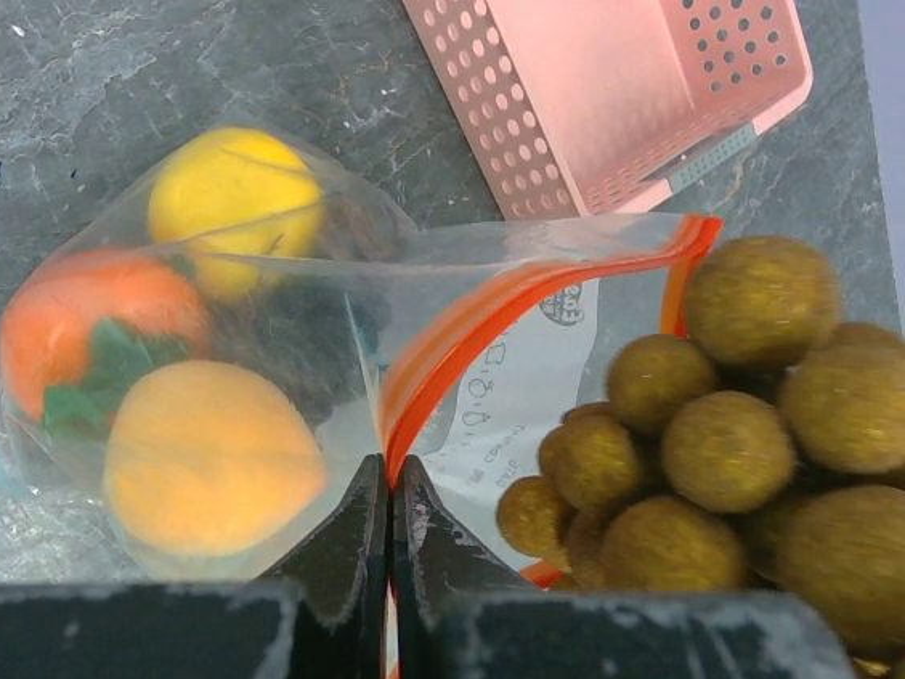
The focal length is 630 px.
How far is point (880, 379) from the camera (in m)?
0.098
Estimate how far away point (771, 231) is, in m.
0.508
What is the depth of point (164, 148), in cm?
32.2
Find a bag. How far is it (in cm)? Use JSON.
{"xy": [172, 300], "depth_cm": 30.4}
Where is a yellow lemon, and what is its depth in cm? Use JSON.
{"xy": [236, 188], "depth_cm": 30.0}
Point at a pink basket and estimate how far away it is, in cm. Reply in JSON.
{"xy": [596, 105], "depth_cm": 42.5}
